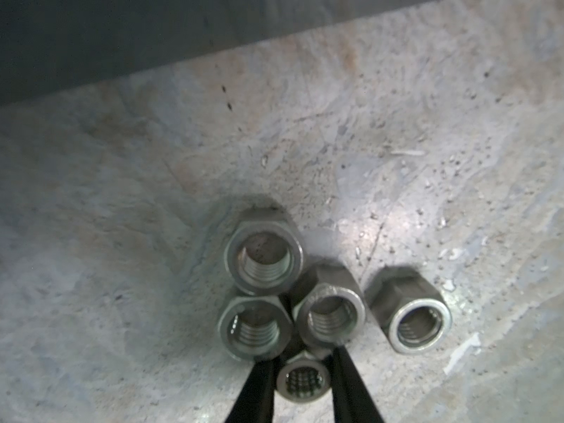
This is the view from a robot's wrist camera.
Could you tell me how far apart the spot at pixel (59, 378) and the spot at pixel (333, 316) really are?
Estimated: 10.7 centimeters.
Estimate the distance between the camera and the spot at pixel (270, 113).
About 7.2 centimeters from the camera.
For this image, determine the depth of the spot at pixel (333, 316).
Around 8.5 centimeters.
